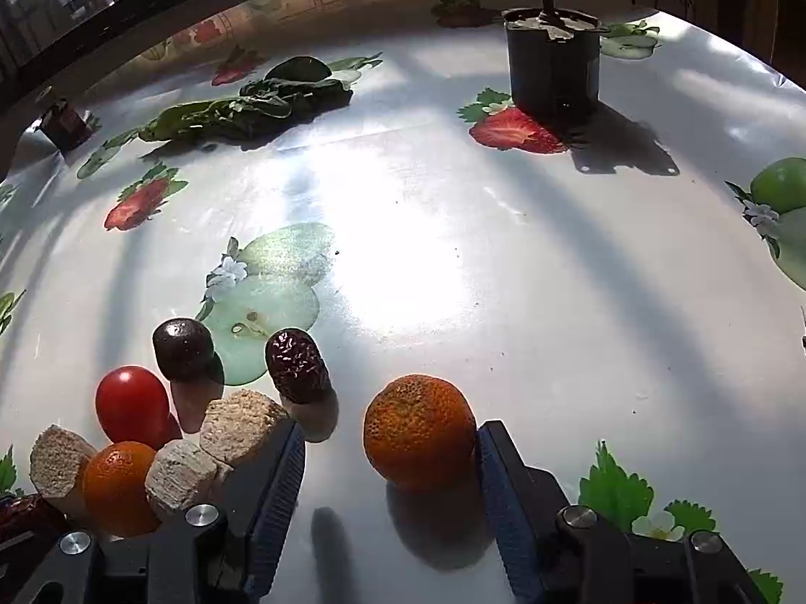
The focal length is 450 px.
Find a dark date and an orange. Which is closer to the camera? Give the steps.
Dark date: pixel (298, 371), depth ≈ 14.0 cm
Orange: pixel (419, 423), depth ≈ 10.7 cm
Depths: 10.7 < 14.0
Answer: orange
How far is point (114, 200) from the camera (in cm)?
29.5
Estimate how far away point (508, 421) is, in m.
0.128
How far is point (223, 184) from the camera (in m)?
0.258
